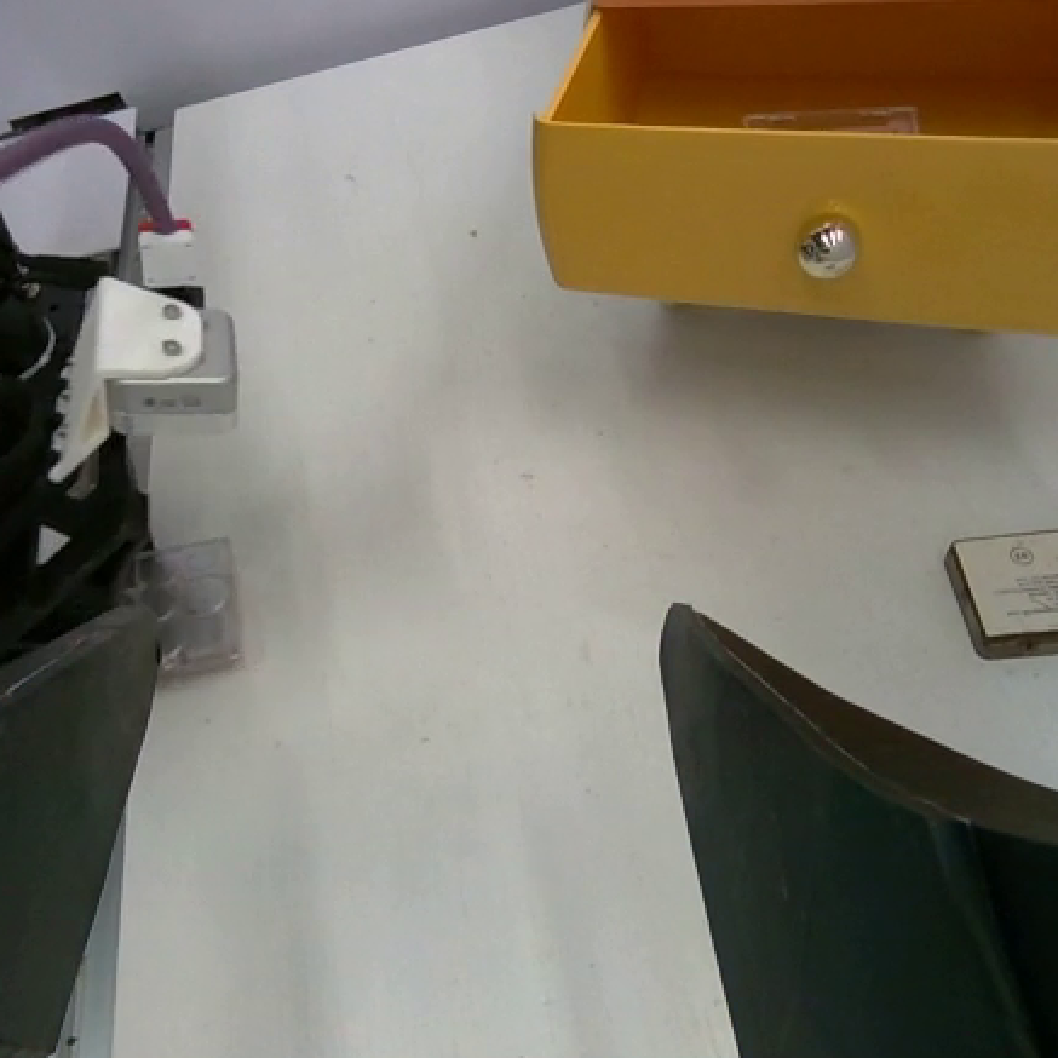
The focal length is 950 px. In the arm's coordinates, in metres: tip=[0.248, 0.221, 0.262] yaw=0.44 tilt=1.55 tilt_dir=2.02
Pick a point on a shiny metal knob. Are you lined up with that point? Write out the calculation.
Shiny metal knob: at (826, 253)
Spot straight below the gripper: (537, 986)
Error right in the image ≈ 0.124 m
Error up in the image ≈ 0.204 m
Image right, in the arm's axes = (cos(yaw), sin(yaw)) = (cos(0.44), sin(0.44)) = (0.905, 0.426)
Image up, in the arm's axes = (-sin(yaw), cos(yaw)) = (-0.426, 0.905)
Move = error right * image right + error up * image up = 0.124 * (0.905, 0.426) + 0.204 * (-0.426, 0.905) = (0.025, 0.237) m
Goal = tip + move = (0.248, 0.221) + (0.025, 0.237) = (0.273, 0.458) m
Length of the move = sqrt(0.025^2 + 0.237^2) = 0.238 m
Lined up (within 0.02 m)? 0.238 >= 0.02, so no
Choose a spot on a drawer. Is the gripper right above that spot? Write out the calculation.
Drawer: at (1047, 199)
Spot straight below the gripper: (537, 986)
Error right in the image ≈ 0.188 m
Error up in the image ≈ 0.192 m
Image right, in the arm's axes = (cos(yaw), sin(yaw)) = (cos(0.44), sin(0.44)) = (0.905, 0.426)
Image up, in the arm's axes = (-sin(yaw), cos(yaw)) = (-0.426, 0.905)
Move = error right * image right + error up * image up = 0.188 * (0.905, 0.426) + 0.192 * (-0.426, 0.905) = (0.088, 0.254) m
Goal = tip + move = (0.248, 0.221) + (0.088, 0.254) = (0.336, 0.475) m
Length of the move = sqrt(0.088^2 + 0.254^2) = 0.269 m
Lined up (within 0.02 m)? 0.269 >= 0.02, so no
